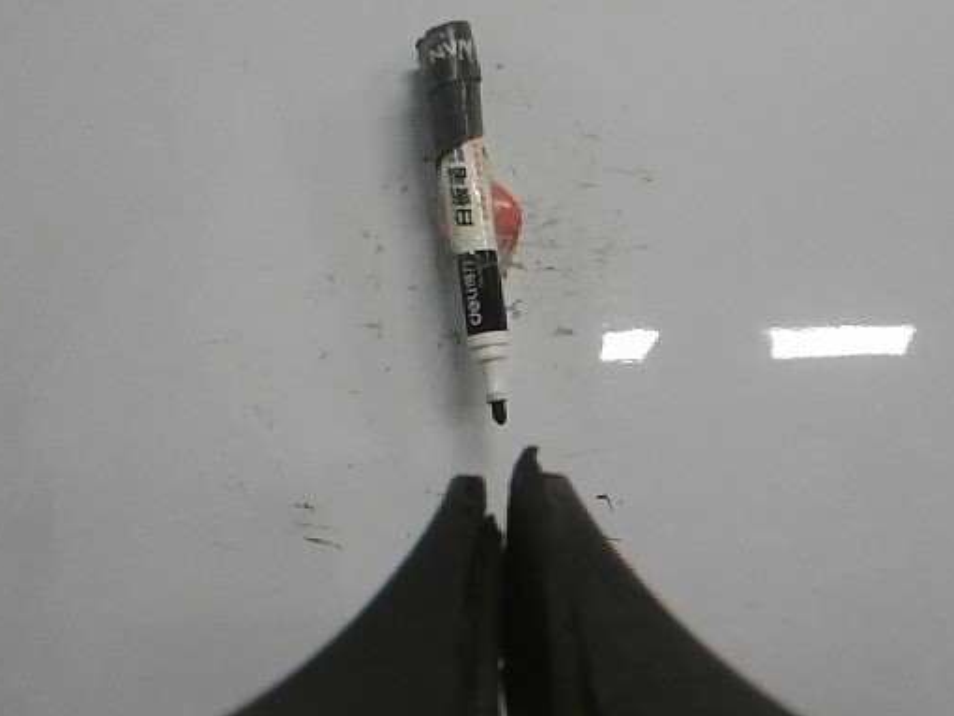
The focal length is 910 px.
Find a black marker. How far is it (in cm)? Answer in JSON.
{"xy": [448, 45], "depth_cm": 31.5}
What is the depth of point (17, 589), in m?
0.324
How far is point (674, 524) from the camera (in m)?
0.334
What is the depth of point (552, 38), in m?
0.349
